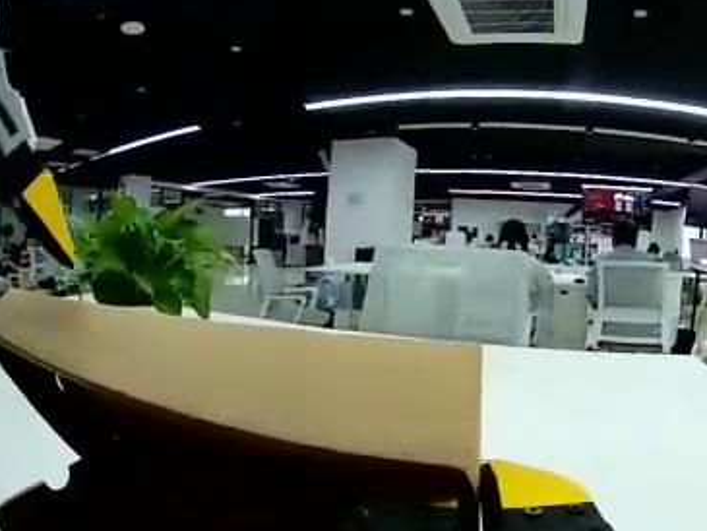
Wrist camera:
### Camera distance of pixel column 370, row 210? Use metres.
4.767 metres

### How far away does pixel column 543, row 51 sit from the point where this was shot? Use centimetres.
274.2 centimetres

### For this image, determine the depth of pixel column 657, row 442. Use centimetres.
39.3 centimetres

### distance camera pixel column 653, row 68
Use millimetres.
2455 millimetres

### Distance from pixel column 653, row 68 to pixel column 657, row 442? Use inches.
137.7 inches

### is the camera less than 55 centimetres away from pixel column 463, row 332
No

